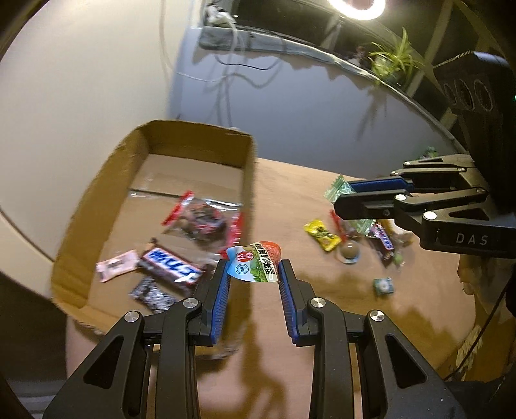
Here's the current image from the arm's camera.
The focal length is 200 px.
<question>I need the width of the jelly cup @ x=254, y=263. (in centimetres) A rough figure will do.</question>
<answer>3 cm</answer>
